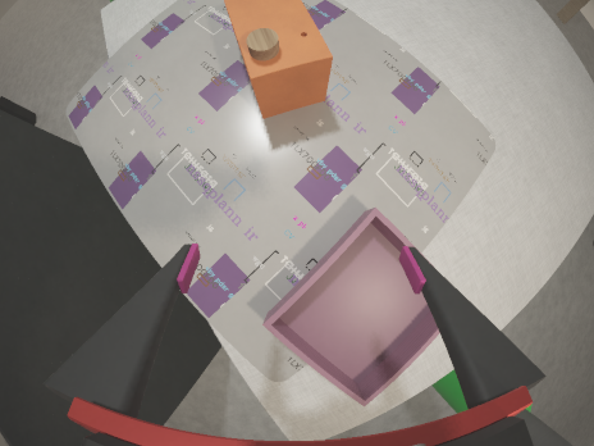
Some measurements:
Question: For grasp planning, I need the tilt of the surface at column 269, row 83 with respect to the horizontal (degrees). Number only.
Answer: 90

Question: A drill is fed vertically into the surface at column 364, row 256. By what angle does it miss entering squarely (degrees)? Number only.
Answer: 0

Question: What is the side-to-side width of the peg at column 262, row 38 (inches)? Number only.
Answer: 1.0

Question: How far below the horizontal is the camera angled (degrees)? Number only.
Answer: 87

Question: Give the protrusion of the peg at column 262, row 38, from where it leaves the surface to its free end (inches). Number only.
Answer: 0.5

